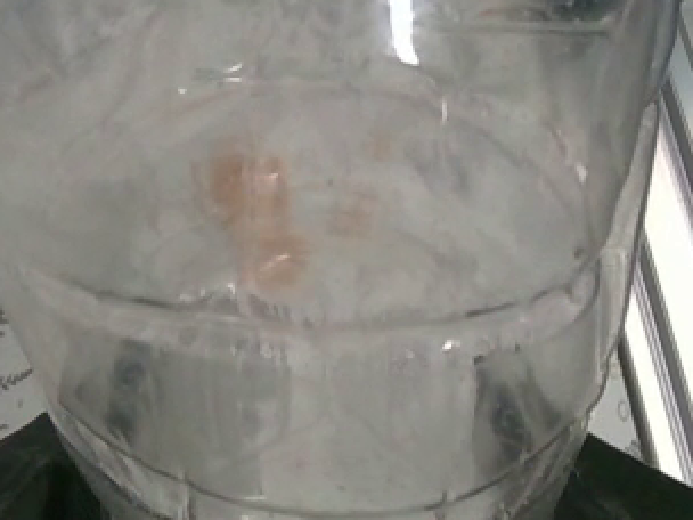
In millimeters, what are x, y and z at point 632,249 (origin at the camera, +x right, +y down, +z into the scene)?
(121, -4, 383)

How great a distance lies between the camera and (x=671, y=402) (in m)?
0.364

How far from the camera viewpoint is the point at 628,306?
0.377 meters

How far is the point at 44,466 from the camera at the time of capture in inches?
3.82

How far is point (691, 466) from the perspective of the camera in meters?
0.356

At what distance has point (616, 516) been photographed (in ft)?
0.274

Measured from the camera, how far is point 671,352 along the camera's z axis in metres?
0.370

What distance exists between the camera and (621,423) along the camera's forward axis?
1.192 feet

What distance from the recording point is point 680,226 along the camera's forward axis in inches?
15.16

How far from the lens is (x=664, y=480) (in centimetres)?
9.4
